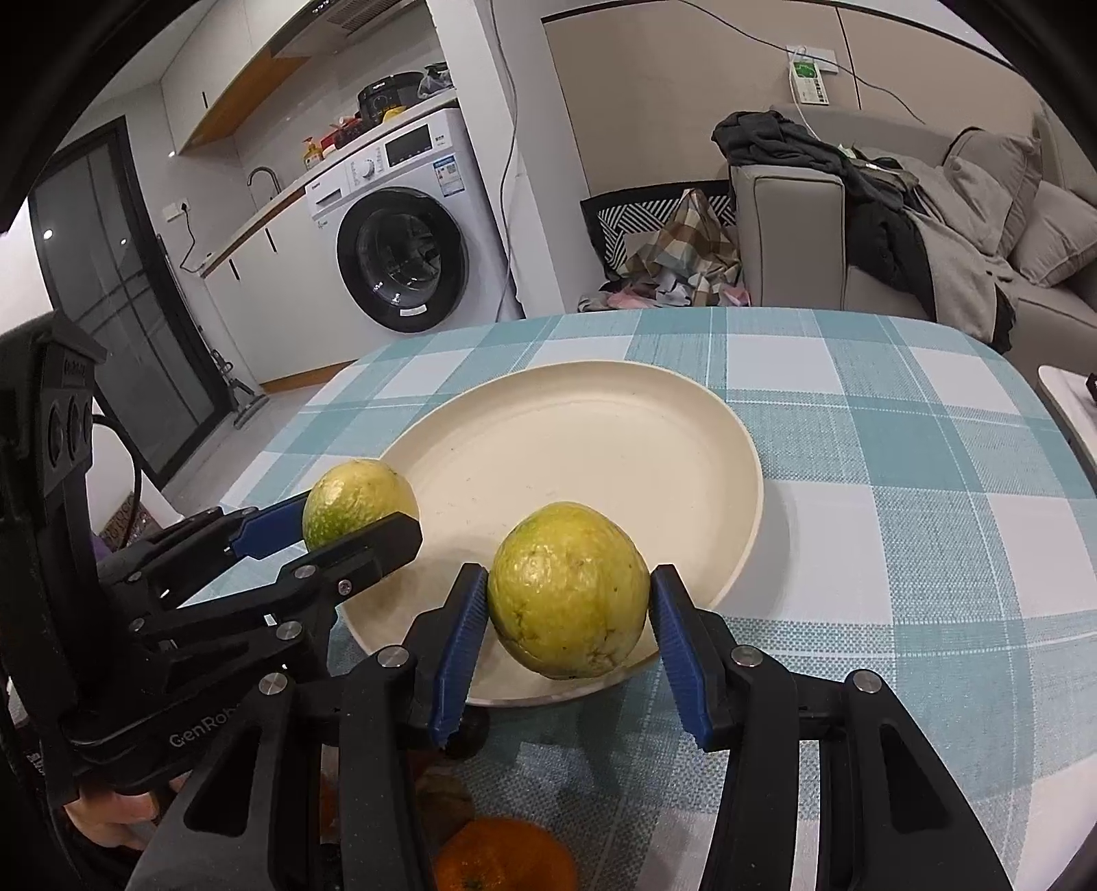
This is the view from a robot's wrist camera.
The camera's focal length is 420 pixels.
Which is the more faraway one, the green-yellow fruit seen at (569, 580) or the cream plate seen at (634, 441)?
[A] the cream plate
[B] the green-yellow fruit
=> [A]
